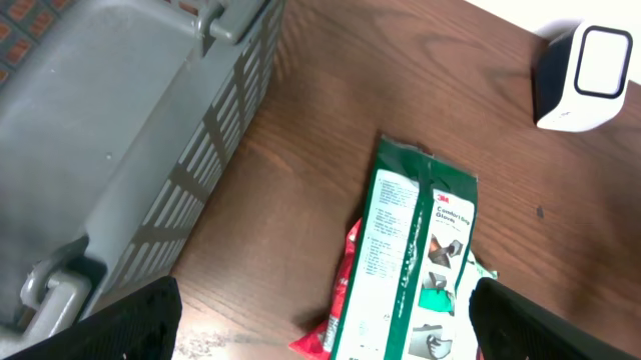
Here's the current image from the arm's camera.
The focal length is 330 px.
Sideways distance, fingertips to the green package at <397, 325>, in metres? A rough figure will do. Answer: Estimate: 0.08 metres right.
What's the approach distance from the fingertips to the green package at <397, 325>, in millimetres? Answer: Roughly 161 millimetres.
